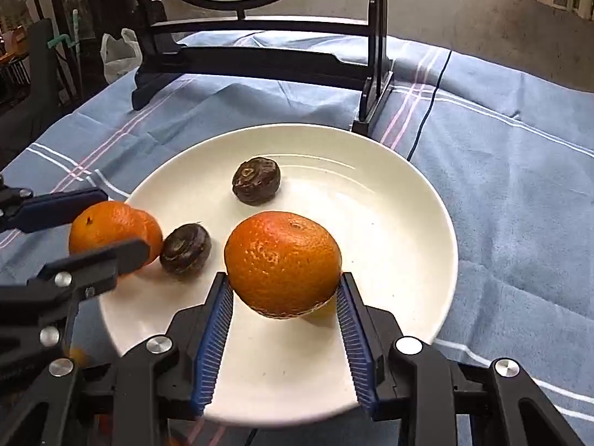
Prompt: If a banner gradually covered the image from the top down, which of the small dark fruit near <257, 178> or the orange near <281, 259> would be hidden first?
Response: The small dark fruit

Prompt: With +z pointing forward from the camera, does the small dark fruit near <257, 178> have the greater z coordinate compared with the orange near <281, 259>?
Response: Yes

